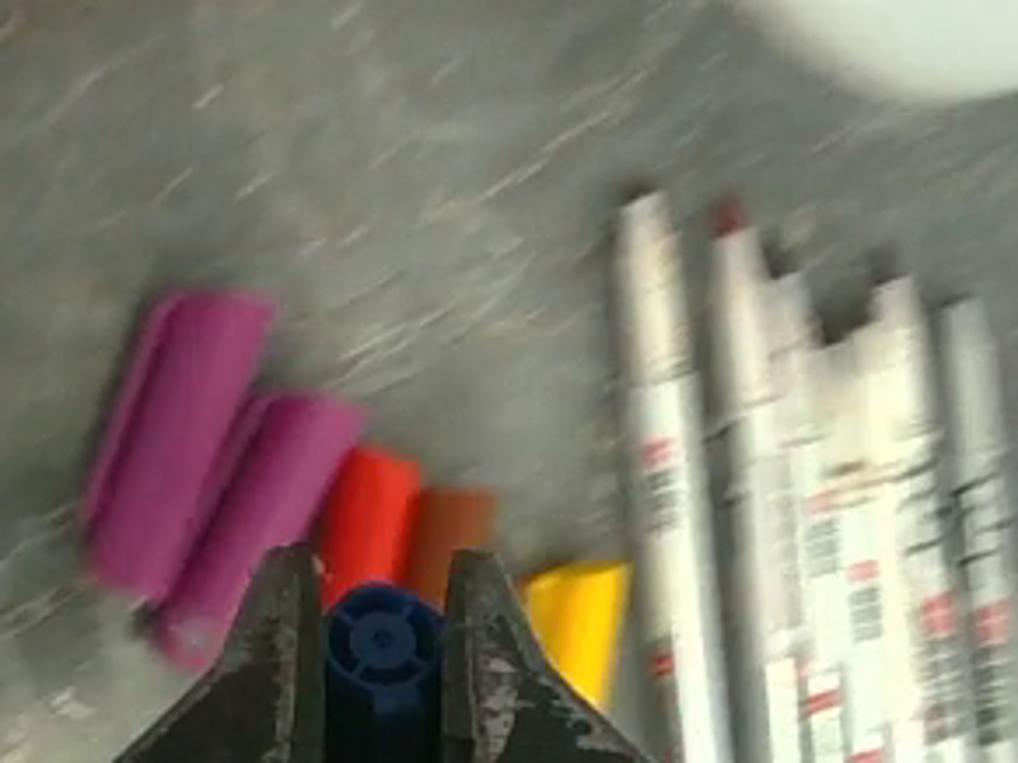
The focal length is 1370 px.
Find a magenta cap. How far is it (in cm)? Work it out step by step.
Pixel: (187, 386)
Edges: (116, 587), (217, 296)
Size in pixels = √((217 − 116)² + (587 − 296)²) = 308 px
Physical size ≈ 3.9 cm
Distance from the camera = focal length × physical size / size in pixels = 1370 × 3.9 / 308 = 17.3 cm
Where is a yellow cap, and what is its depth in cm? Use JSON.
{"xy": [575, 600], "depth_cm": 21.2}
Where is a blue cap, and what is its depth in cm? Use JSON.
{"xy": [386, 635], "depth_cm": 12.3}
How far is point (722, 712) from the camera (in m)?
0.239
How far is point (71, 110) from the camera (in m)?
0.174
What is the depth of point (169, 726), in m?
0.094
